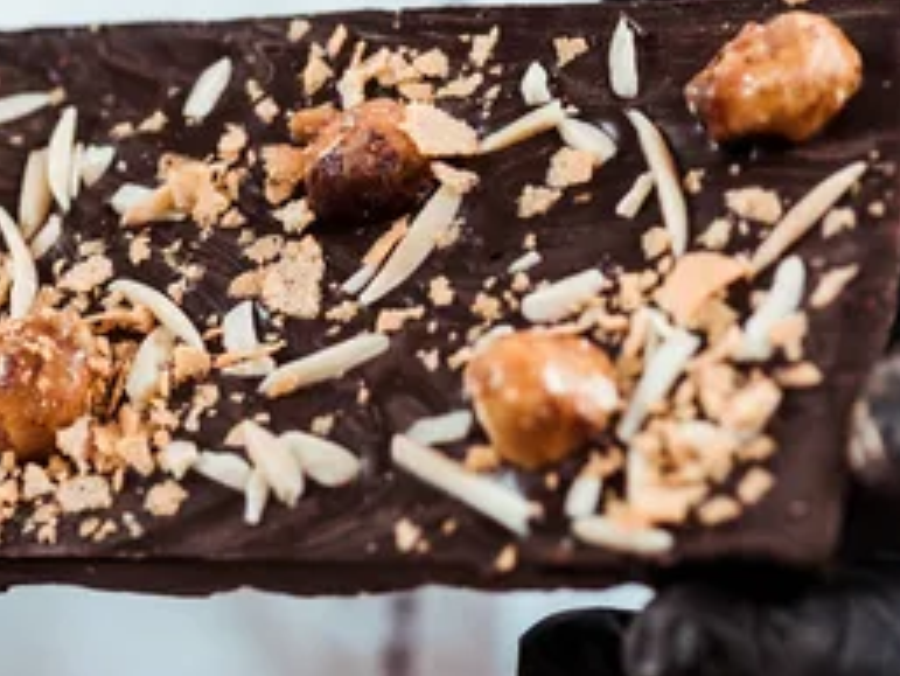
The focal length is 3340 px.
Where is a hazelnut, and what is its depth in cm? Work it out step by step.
Location: (775, 78)
Edge pixels: (691, 110), (856, 50)
Size in the image = √((856 - 691)² + (110 - 50)²) = 176 px
Actual size ≈ 2.0 cm
Depth = focal length × actual size / size in the image = 3340 × 2.0 / 176 = 38.0 cm
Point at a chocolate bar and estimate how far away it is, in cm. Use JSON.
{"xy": [253, 302], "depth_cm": 39.4}
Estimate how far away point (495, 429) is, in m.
0.367
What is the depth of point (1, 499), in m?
0.385
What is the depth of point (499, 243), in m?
0.387
